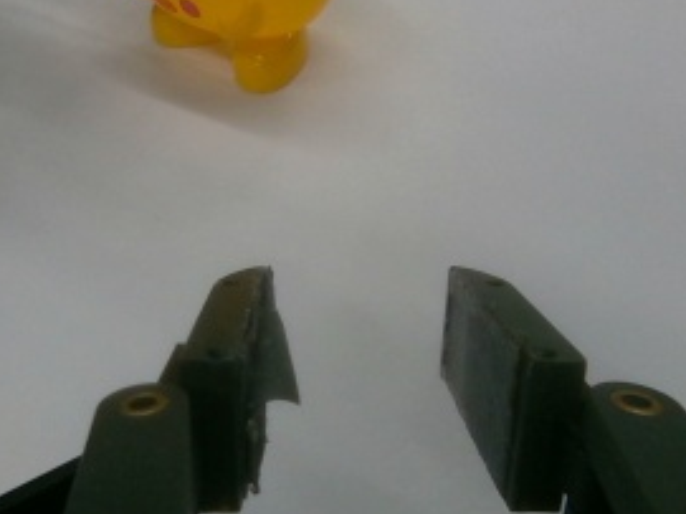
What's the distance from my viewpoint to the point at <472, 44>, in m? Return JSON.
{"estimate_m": 0.276}
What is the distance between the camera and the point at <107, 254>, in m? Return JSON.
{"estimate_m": 0.211}
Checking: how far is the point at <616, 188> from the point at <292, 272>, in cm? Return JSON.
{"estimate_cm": 13.0}
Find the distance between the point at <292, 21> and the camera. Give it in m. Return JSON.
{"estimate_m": 0.225}
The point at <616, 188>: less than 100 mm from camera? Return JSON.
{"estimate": false}
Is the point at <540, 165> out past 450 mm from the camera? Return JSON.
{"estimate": false}
